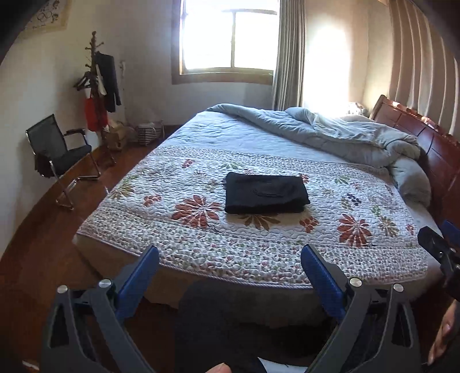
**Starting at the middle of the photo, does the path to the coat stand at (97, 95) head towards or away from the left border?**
towards

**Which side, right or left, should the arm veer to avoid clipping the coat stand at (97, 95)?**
right

